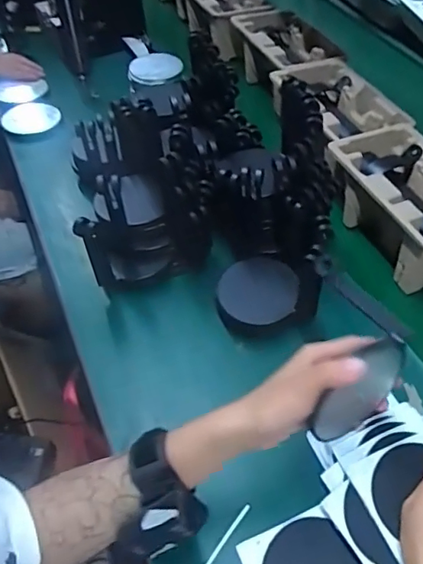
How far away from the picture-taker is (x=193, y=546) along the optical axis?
481 mm

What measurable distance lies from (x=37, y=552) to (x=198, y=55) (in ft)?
2.030

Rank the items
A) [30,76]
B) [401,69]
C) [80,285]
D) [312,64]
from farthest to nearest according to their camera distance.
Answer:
[401,69], [30,76], [312,64], [80,285]

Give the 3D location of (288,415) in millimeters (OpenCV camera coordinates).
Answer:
(59, 100, 389)

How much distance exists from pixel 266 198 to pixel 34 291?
0.524 m

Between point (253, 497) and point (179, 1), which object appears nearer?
point (253, 497)

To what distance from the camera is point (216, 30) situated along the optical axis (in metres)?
1.030

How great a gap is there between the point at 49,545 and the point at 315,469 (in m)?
0.238

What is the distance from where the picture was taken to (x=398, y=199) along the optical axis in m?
0.615

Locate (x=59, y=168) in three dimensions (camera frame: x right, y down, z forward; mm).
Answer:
(-228, -175, 817)

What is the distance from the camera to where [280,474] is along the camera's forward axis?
1.677 feet

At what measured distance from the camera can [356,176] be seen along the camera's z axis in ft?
2.214

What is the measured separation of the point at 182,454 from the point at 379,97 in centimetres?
67.3

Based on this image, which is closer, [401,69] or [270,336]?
[270,336]

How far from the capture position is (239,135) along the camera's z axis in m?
0.679

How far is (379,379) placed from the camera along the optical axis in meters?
0.419

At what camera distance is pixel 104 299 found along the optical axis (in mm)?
683

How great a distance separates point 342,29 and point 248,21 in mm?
460

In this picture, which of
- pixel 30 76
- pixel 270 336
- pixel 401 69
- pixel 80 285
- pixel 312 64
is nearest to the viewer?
pixel 270 336

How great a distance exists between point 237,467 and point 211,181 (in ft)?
1.065

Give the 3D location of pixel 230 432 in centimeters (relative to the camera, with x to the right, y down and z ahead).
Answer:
(1.6, 11.5, 40.3)

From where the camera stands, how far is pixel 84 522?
44.2 cm

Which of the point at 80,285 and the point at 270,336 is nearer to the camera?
the point at 270,336
